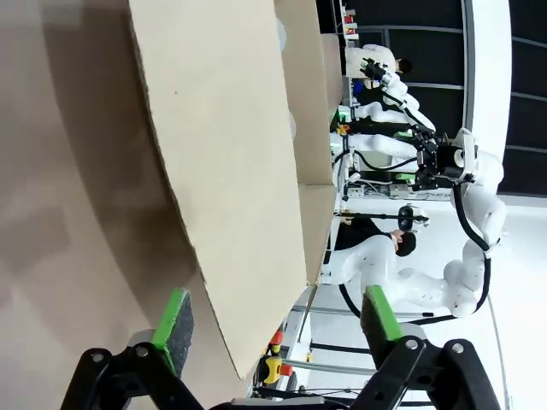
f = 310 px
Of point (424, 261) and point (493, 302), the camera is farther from point (424, 261).
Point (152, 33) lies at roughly 11.5 centimeters from the camera.
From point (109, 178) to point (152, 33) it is 11.3 centimeters.
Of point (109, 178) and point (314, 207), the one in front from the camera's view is point (109, 178).
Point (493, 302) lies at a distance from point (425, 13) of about 378.7 centimeters.
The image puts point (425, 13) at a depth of 329.8 centimeters.
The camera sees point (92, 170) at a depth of 17.8 centimeters.
